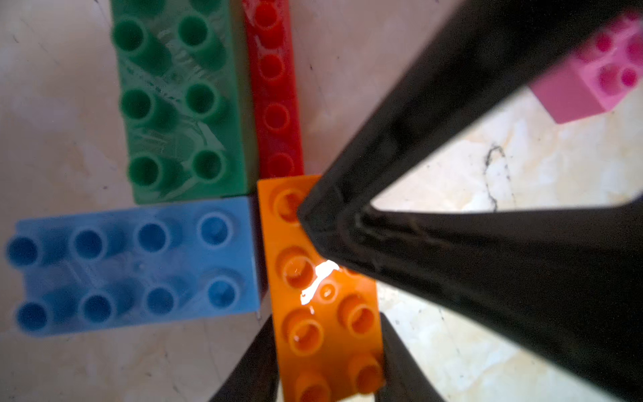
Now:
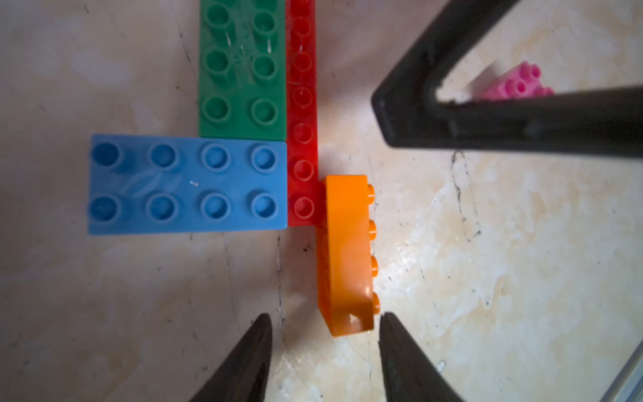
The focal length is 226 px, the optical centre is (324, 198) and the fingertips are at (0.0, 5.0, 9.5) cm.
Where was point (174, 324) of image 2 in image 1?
[154, 377]
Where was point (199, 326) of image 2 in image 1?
[179, 379]
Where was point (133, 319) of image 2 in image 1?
[113, 373]
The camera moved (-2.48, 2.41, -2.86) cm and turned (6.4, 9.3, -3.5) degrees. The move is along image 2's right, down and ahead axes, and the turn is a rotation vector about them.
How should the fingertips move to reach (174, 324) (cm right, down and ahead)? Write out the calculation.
In image 1: (154, 377)
Lens distortion: small
Corrected for the turn = (154, 377) rotated by (-6.4, -9.3, 3.5) degrees = (46, 444)
Shift in x = 46 - 174 = -128 px
Pixels from centre = 46 - 324 = -278 px
Depth = (focal length · move right - pixels from centre · move ahead) / shift = (226 · (-2.48) - (-278) · (-2.86)) / (-128) = (-560.48 - 795.08) / (-128) = -1355.56 / (-128) = 10.6 cm
Right of the camera ≈ -7.0 cm
Down from the camera ≈ 5.5 cm
From the fingertips = (right, down, depth) - fingertips = (-7.0, 5.5, 10.6) - (0.0, 5.0, 9.5) = (-7.0, 0.5, 1.1) cm
Would the fingertips close on that exact spot? no
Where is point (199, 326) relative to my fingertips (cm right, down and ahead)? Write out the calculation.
In image 1: (179, 379)
Lens distortion: small
Corrected for the turn = (179, 379) rotated by (-6.4, -9.3, 3.5) degrees = (83, 444)
Shift in y = 444 - 326 = 118 px
Pixels from centre = 444 - 198 = 246 px
Depth = (focal length · move down - pixels from centre · move ahead) / shift = (226 · 2.41 - 246 · (-2.86)) / 118 = (544.66 - (-703.56)) / 118 = 1248.22 / 118 = 10.6 cm
Right of the camera ≈ -5.9 cm
Down from the camera ≈ 5.6 cm
From the fingertips = (right, down, depth) - fingertips = (-5.9, 5.6, 10.6) - (0.0, 5.0, 9.5) = (-5.9, 0.6, 1.1) cm
Would the fingertips close on that exact spot? no
